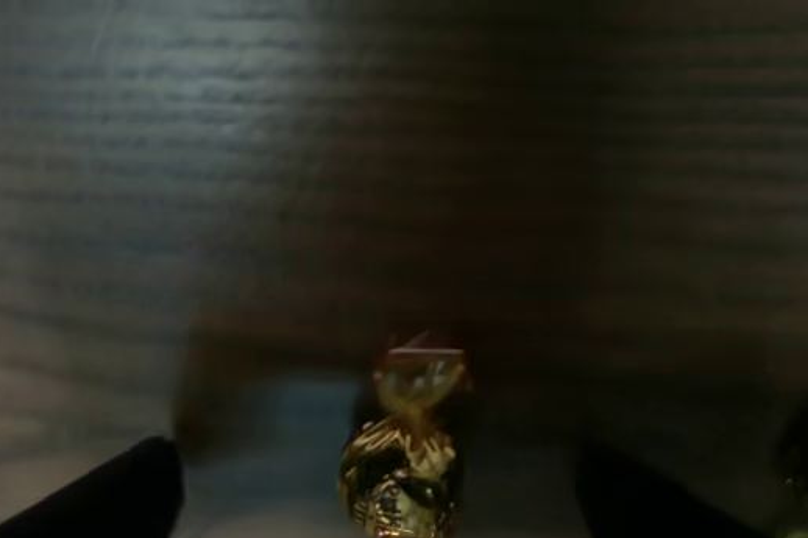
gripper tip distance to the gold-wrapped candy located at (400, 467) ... 0.8 cm
